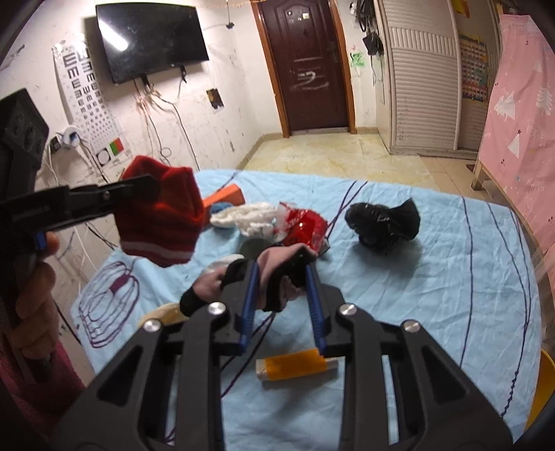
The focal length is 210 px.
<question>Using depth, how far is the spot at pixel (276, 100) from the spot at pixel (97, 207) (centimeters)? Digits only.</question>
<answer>257.0</answer>
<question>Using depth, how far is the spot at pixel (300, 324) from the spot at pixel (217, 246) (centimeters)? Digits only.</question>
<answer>13.7</answer>
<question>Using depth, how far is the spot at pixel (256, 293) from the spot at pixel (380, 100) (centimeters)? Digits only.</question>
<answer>228.8</answer>
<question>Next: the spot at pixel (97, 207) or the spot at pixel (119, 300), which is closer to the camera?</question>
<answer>spot at pixel (97, 207)</answer>
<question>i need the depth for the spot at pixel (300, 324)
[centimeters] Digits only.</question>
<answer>15.7</answer>
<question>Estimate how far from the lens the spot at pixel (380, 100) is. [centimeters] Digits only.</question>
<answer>174.3</answer>
